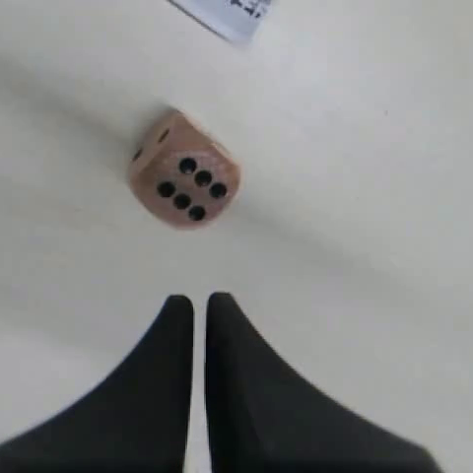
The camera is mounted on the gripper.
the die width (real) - 35 millimetres
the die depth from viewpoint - 147 millimetres
